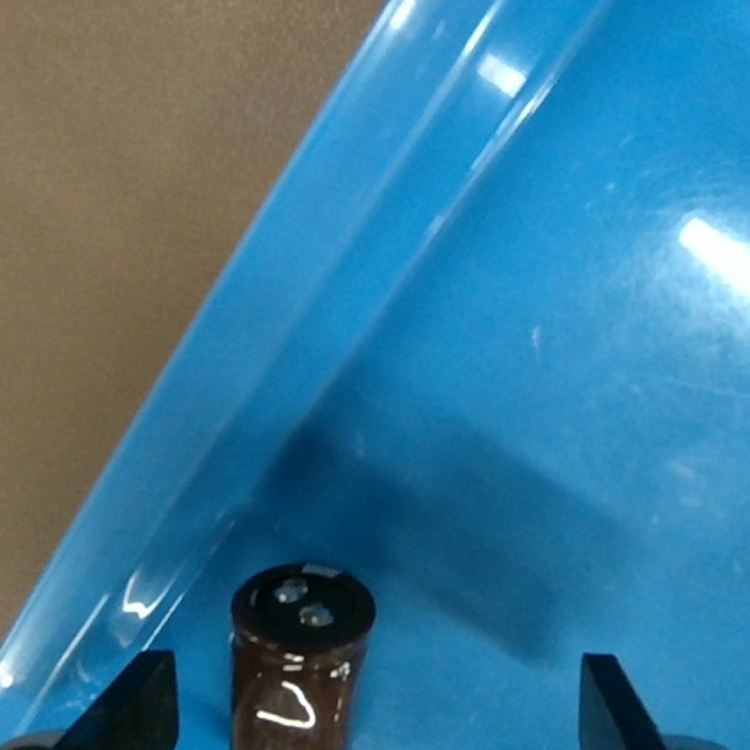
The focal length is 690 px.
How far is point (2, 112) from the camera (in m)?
0.127
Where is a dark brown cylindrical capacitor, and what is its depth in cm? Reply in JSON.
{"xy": [303, 618], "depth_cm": 13.7}
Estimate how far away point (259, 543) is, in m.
0.154
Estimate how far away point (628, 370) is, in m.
0.134
